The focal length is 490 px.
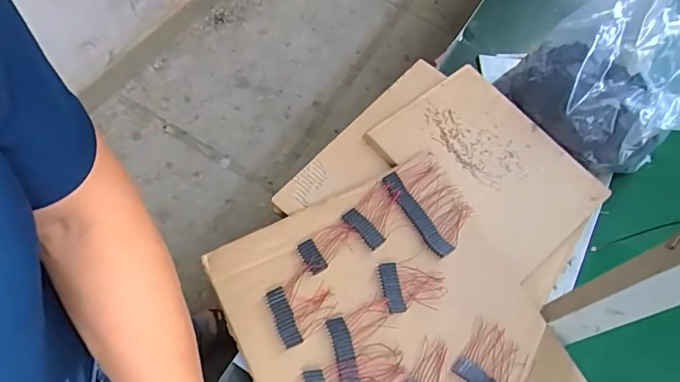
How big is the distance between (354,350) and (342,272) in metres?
0.095

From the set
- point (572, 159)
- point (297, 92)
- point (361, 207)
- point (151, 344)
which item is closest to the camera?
point (151, 344)

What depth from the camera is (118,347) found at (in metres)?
0.350

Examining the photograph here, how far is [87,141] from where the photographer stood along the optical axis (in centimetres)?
29.1

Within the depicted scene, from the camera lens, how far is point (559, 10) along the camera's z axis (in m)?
0.977

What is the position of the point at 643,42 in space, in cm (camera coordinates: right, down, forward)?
(44.1, -21.5, 72.0)

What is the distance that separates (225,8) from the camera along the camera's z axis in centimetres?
175.8

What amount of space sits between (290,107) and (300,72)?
14.0 cm

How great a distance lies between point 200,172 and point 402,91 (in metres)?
0.895

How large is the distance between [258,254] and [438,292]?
0.739ft

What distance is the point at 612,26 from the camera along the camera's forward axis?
729 mm

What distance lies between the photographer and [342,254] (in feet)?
2.043

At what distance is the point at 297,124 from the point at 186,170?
0.379 m

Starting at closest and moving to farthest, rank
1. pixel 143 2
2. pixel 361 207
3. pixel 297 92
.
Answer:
pixel 361 207, pixel 143 2, pixel 297 92

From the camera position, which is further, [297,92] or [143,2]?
[297,92]

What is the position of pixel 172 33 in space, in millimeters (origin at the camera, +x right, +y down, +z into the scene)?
(-560, -526, 1651)

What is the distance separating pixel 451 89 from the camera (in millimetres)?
764

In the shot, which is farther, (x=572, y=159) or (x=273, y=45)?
(x=273, y=45)

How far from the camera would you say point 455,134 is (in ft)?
2.409

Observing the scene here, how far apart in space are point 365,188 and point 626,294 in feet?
1.063

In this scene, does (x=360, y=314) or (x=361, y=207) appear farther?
(x=361, y=207)

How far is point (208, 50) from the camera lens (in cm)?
168.5

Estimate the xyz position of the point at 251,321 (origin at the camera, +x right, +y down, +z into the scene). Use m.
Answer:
(-0.102, 0.150, 0.569)
